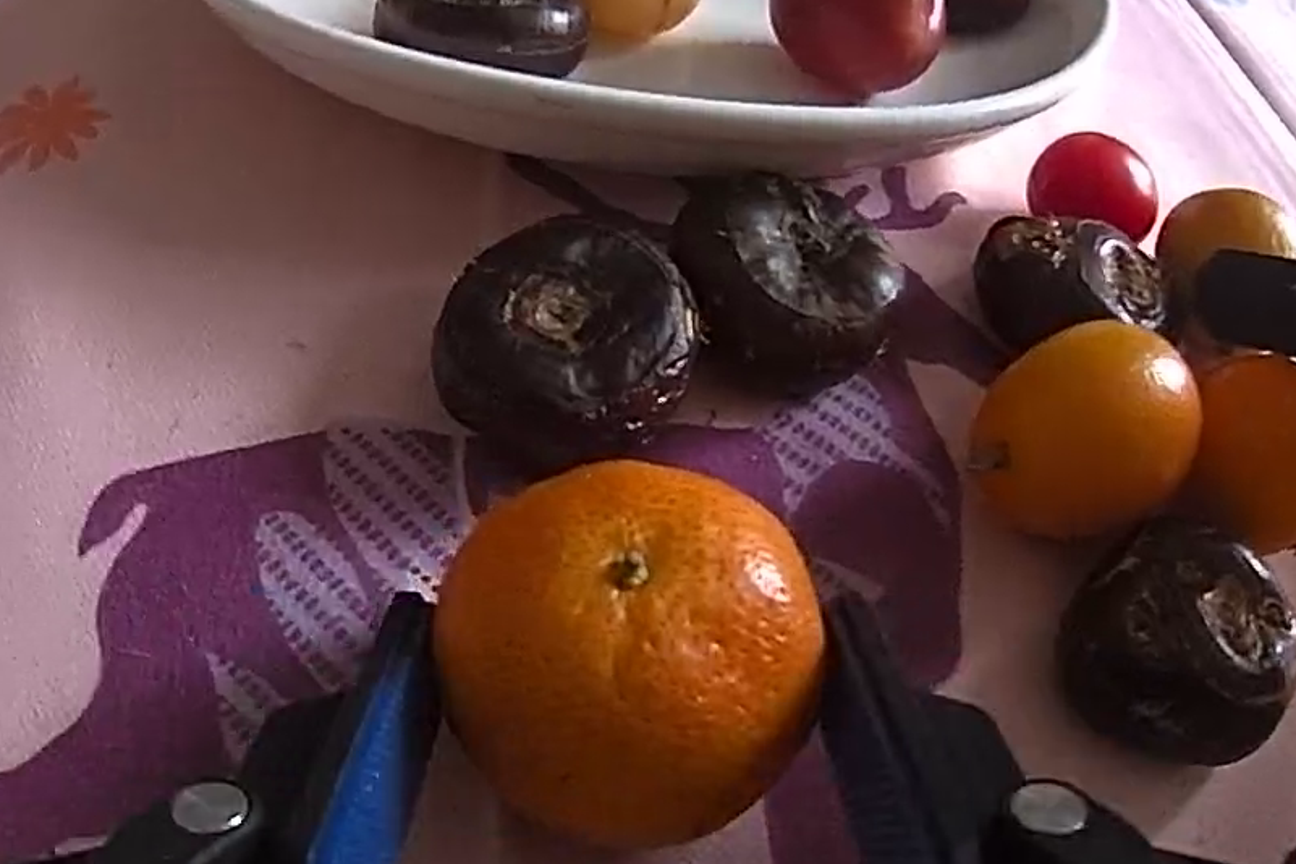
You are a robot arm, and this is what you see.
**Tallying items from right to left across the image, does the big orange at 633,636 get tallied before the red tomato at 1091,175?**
No.

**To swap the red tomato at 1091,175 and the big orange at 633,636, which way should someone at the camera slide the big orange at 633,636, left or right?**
Right.

